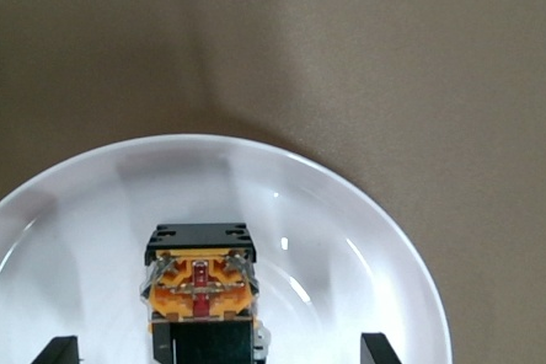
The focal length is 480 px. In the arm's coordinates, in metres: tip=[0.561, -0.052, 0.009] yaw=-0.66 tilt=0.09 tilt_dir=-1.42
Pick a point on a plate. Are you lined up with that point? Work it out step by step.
Plate: pixel (49, 266)
Where the gripper would land: (220, 342)
Offset right in the image ~ -0.059 m
Offset up in the image ~ 0.025 m
Image right, in the arm's axes = (cos(yaw), sin(yaw)) = (cos(-0.66), sin(-0.66)) = (0.790, -0.613)
Image up, in the arm's axes = (-sin(yaw), cos(yaw)) = (0.613, 0.790)
Move = offset right * image right + offset up * image up = -0.059 * (0.790, -0.613) + 0.025 * (0.613, 0.790) = (-0.031, 0.056) m
New position = tip + move = (0.561, -0.052) + (-0.031, 0.056) = (0.530, 0.004) m
Distance to move = sqrt((-0.031)**2 + 0.056**2) = 0.064 m
Lined up (within 0.02 m)? 0.064 >= 0.02, so no
